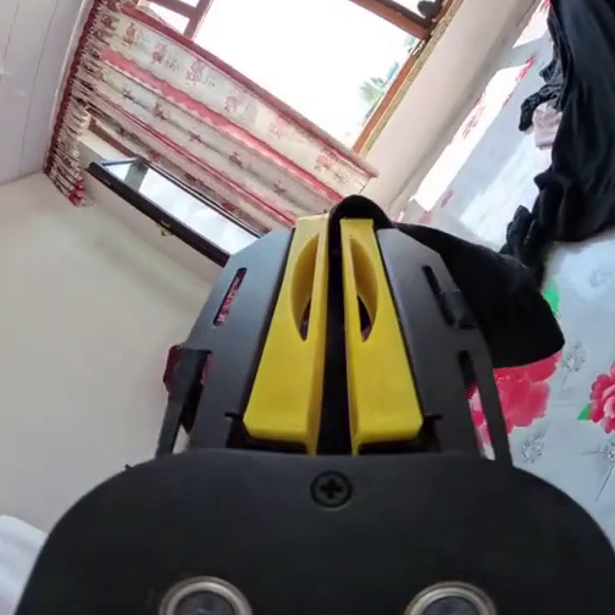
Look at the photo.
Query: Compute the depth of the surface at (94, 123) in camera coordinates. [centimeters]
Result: It's about 214.4 cm away.
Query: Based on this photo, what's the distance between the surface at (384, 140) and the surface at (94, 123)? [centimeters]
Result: Approximately 224.0 cm.
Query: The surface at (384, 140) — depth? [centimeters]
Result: Estimated at 173.8 cm.
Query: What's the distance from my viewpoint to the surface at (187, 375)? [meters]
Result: Roughly 0.076 m.
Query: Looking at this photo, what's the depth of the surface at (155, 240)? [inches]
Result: Somewhere near 101.1 in.
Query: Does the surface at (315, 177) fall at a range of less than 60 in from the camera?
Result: nope
